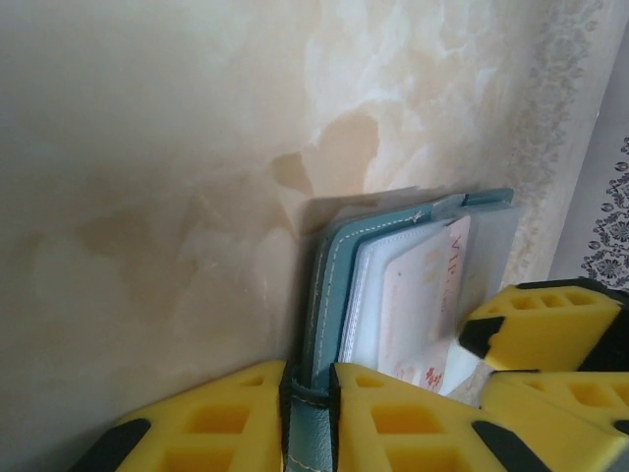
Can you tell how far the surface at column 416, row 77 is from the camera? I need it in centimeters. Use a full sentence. Relative to the camera, the surface at column 416, row 77 sits at a depth of 11.0 cm.
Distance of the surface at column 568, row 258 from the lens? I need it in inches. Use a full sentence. The camera sees the surface at column 568, row 258 at a depth of 23.4 in.
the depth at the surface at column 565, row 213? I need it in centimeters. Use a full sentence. Looking through the camera, the surface at column 565, row 213 is about 53.7 cm away.
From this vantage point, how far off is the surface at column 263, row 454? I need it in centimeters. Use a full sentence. The distance between the lens and the surface at column 263, row 454 is 5.6 cm.
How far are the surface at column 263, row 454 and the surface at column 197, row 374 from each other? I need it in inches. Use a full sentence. The straight-line distance between the surface at column 263, row 454 and the surface at column 197, row 374 is 1.0 in.
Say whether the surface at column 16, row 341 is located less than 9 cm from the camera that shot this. Yes.
